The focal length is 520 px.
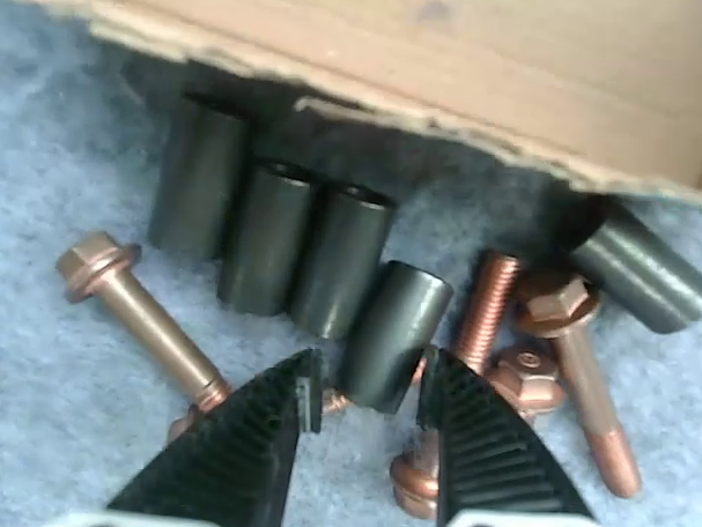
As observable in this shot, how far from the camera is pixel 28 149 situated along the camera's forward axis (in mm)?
128

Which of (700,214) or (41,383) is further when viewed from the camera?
(41,383)

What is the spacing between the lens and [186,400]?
148mm

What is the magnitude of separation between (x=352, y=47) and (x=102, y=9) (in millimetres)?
56

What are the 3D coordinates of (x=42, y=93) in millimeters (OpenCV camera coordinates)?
(-72, -40, 124)

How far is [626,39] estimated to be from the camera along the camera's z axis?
114mm

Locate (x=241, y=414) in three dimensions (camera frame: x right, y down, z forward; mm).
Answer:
(-21, 29, 99)

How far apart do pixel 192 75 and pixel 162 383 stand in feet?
0.270

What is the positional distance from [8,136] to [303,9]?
0.077 m

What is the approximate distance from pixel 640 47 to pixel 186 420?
0.479ft

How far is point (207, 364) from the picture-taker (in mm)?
131

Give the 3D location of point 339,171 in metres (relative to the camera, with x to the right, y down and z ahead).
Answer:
(-0.003, -0.022, 0.127)

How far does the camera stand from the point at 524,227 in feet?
0.424

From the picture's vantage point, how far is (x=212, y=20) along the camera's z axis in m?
0.115

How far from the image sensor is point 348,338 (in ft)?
0.426

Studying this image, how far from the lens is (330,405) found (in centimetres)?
13.9

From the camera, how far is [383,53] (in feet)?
0.381

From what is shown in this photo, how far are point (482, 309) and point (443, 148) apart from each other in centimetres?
4.1

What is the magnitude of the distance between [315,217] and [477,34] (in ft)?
0.177

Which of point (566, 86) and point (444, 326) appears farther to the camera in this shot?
point (444, 326)

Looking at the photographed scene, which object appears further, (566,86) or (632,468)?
(632,468)
